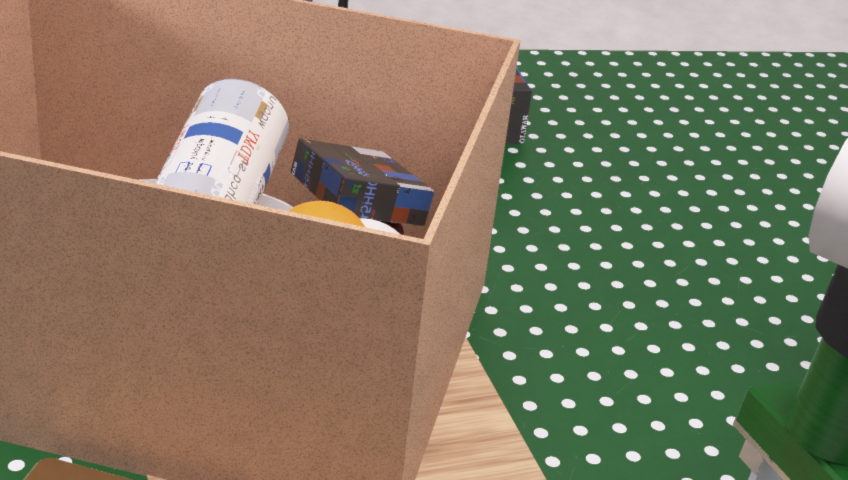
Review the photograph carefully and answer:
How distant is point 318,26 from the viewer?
36.96 inches

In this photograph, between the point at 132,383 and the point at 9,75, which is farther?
the point at 9,75

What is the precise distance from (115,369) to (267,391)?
0.099 meters

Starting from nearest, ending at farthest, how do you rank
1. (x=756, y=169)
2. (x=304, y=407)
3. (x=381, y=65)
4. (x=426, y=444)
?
1. (x=304, y=407)
2. (x=426, y=444)
3. (x=381, y=65)
4. (x=756, y=169)

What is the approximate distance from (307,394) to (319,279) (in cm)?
8.4

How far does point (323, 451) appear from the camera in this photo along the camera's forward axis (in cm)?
75.5

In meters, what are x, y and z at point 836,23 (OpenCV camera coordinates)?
(1.301, -0.683, 3.884)

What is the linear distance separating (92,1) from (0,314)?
1.040 feet

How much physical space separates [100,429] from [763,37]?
326.5 centimetres

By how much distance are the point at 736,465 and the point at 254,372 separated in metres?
0.356

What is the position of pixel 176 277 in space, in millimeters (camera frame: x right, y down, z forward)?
(-143, 22, 713)

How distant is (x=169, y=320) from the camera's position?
0.730 m

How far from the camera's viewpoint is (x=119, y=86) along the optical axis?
3.305 ft

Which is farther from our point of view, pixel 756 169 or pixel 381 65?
pixel 756 169

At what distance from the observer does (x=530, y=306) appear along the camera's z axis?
3.306 feet

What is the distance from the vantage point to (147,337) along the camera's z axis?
74.1 centimetres

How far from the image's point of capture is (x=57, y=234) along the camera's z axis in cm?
71.7

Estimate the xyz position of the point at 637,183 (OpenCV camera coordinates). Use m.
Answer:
(0.208, -0.055, 1.202)

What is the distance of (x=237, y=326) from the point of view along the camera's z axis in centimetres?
72.1

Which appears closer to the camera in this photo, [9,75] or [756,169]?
[9,75]

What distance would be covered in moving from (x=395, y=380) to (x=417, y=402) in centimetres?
4.1

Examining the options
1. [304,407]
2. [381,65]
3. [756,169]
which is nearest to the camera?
[304,407]

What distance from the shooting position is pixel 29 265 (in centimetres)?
73.4
